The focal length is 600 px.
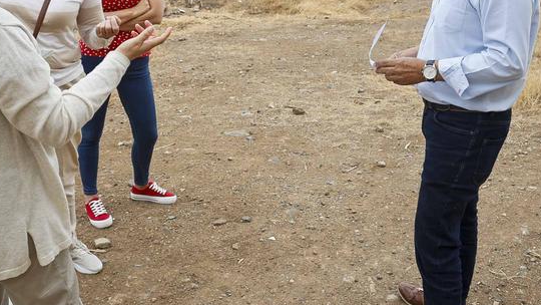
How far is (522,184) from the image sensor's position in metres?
3.95

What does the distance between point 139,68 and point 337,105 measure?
3.01 meters

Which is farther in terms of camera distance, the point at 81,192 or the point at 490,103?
the point at 81,192

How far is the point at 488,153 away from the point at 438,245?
36cm

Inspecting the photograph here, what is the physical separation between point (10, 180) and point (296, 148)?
3.28 m

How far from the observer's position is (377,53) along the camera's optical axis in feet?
27.0

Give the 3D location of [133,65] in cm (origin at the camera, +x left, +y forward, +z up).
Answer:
(71, 309, 46)

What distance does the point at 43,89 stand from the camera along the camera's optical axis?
1.42 metres

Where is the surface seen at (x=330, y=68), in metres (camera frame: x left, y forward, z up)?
(-0.73, 7.35, 1.04)

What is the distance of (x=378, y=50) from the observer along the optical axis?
8.48 meters

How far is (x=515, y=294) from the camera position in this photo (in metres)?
2.86

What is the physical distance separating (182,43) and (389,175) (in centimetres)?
534

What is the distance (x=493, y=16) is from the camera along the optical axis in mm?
1820

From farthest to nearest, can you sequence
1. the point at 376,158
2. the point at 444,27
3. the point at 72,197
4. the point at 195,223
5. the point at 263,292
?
1. the point at 376,158
2. the point at 195,223
3. the point at 263,292
4. the point at 72,197
5. the point at 444,27

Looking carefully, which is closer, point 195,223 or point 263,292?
point 263,292

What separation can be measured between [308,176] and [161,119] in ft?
5.92

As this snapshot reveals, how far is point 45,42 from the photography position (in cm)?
256

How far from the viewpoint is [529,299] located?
2828 millimetres

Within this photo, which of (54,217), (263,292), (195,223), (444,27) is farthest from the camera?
(195,223)

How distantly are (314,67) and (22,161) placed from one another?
19.9 feet

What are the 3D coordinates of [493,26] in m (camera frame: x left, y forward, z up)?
(-0.69, 1.82, 0.39)

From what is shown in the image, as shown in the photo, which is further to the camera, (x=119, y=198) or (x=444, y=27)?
(x=119, y=198)

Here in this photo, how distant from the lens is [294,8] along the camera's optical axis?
38.3ft
